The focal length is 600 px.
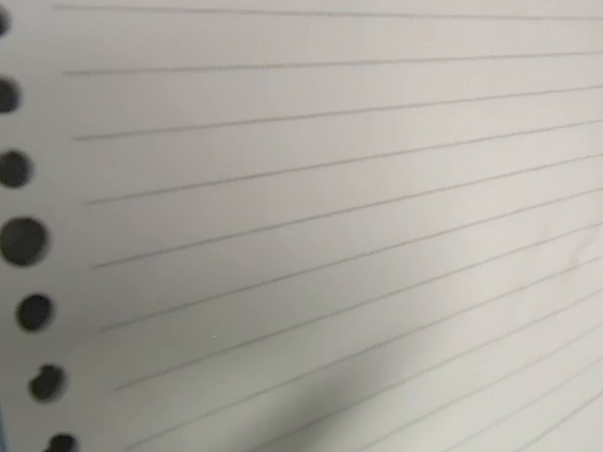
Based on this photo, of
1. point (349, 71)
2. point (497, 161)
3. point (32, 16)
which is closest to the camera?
point (32, 16)

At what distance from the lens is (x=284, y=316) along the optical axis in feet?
0.37

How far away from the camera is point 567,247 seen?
5.99 inches

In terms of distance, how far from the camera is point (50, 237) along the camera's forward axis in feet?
0.31

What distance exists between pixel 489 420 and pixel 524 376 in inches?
0.57

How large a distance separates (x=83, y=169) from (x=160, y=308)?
0.078 feet

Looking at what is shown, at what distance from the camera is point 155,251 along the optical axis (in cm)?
10.3

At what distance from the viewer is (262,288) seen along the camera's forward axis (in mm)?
111

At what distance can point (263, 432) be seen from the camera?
114 millimetres

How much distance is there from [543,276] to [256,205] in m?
0.08

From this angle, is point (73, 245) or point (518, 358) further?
point (518, 358)

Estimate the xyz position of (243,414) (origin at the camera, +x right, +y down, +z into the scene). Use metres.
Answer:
(-0.009, 0.031, 0.112)

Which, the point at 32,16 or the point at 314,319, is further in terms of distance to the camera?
the point at 314,319

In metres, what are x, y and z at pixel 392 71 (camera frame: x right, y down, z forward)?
(0.020, -0.030, 0.121)

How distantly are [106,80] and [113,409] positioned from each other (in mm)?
48

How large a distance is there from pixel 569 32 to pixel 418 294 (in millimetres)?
81

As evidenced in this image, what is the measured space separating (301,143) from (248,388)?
42 millimetres

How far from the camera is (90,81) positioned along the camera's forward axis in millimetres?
96

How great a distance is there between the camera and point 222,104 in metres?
0.10

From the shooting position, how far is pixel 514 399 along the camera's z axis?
0.479 ft

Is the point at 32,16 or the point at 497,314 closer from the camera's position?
the point at 32,16

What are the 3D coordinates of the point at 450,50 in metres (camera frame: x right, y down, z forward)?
(0.034, -0.037, 0.128)

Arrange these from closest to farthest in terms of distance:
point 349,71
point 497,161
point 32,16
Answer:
point 32,16 < point 349,71 < point 497,161
